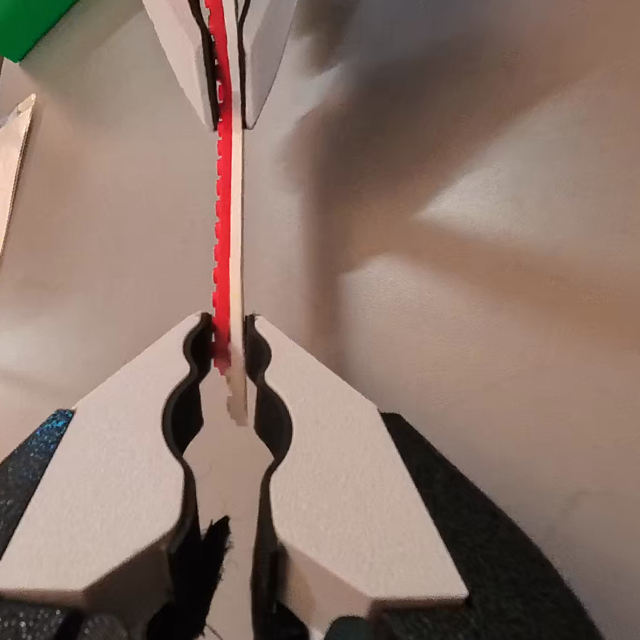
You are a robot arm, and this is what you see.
the spot at pixel column 331, row 40 distance to camera	224 millimeters
the spot at pixel column 84, row 419 distance to camera	84 millimeters
the spot at pixel column 173, row 235 distance to camera	238 millimeters
